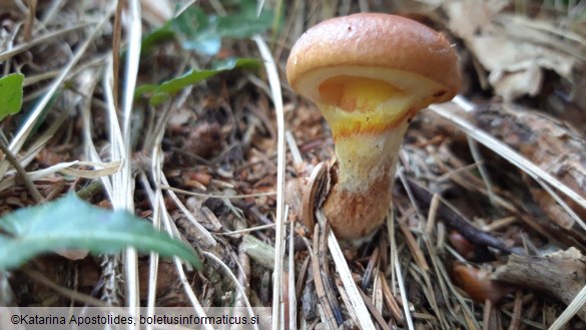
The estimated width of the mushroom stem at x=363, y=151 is 1.6 centimetres.
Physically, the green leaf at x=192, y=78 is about 4.2 centimetres in length.
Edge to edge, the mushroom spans 4.0 centimetres.
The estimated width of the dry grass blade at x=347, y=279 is 0.3 centimetres.
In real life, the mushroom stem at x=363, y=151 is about 4.3 centimetres long.
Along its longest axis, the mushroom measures 5.7 centimetres.
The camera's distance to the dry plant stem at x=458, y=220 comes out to 17.1 centimetres.
